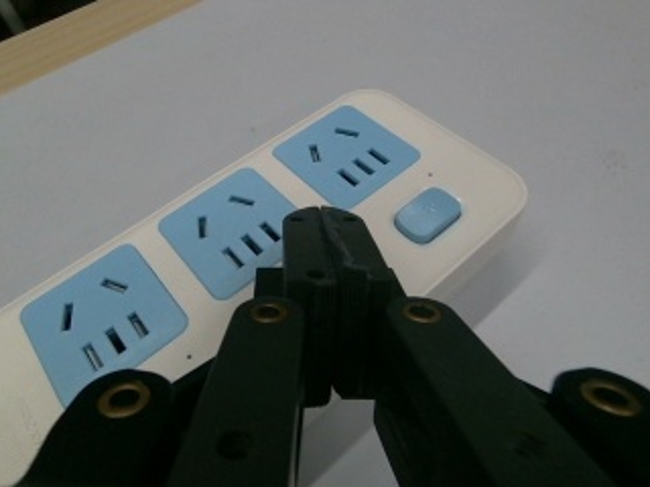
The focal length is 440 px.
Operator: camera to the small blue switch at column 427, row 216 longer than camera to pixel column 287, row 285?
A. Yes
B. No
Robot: A.
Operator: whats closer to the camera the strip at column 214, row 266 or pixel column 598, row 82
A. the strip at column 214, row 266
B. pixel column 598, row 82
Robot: A.
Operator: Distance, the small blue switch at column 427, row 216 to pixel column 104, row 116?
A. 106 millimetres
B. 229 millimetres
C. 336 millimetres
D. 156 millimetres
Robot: D.
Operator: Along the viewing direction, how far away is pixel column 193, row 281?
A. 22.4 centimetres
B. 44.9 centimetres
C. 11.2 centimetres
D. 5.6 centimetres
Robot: C.
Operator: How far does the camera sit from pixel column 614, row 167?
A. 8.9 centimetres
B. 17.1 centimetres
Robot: B.
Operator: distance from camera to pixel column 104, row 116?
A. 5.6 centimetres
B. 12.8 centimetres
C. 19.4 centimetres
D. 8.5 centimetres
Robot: C.
